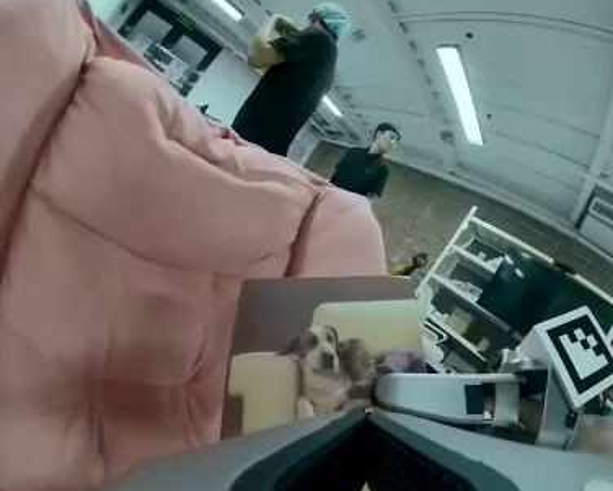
Measured from the camera, the farther of point (x=529, y=230) and point (x=494, y=338) is point (x=529, y=230).
Relative to the camera, point (x=584, y=238) sits at a depth of 1.9 m.
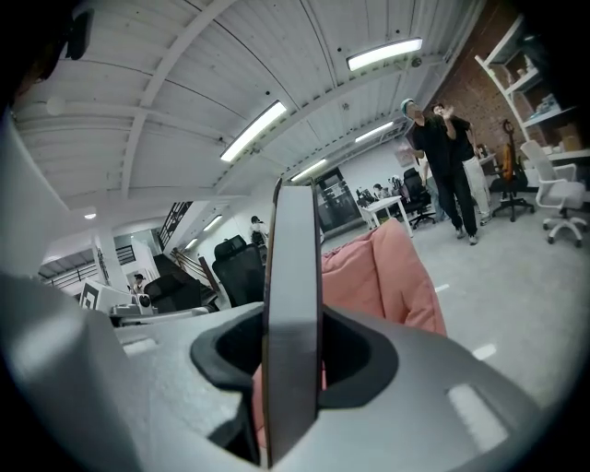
Measured from the camera, the farther of point (x=182, y=297) and point (x=244, y=203) is point (x=244, y=203).
Relative to the camera, point (x=405, y=167) sits at a depth of 3.8 m.
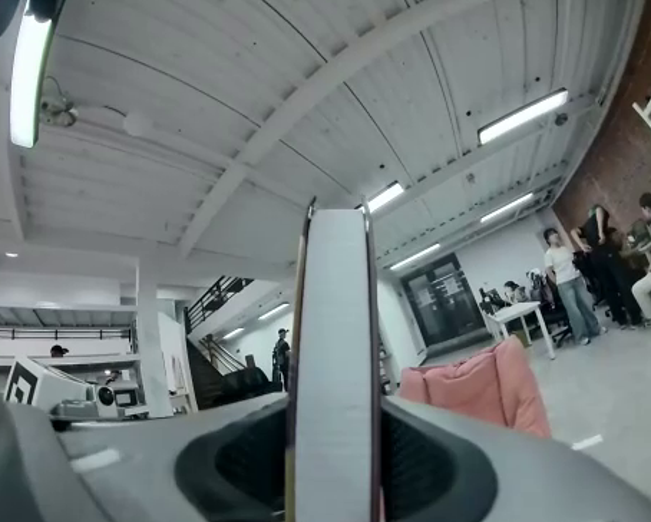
Measured from the camera, the farther of point (x=514, y=327) and point (x=165, y=396) is point (x=514, y=327).
Relative to the camera, point (x=379, y=138) sits at a depth of 2.2 m.
